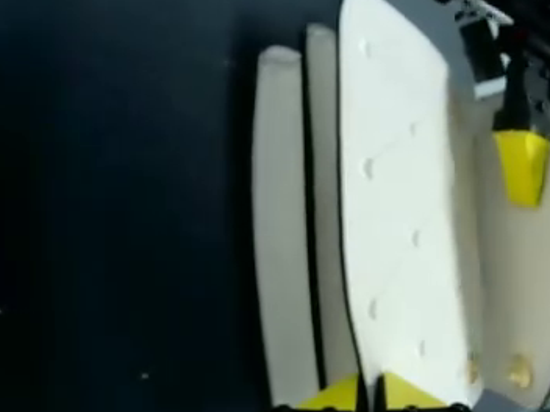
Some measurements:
depth reading for the point at (247, 58):
153 millimetres
Euclidean the point at (247, 58)–the quilted panel at (394, 174):
92 millimetres
the quilted panel at (394, 174) z-depth:
119 millimetres
the point at (185, 278) ↔ the point at (144, 397) distance:
44 millimetres
which farther the point at (185, 278) vs the point at (144, 397):
The point at (185, 278)
the point at (544, 30) z-depth:
114 millimetres
estimated 3D distance, the point at (311, 170) to the point at (314, 386):
96 millimetres
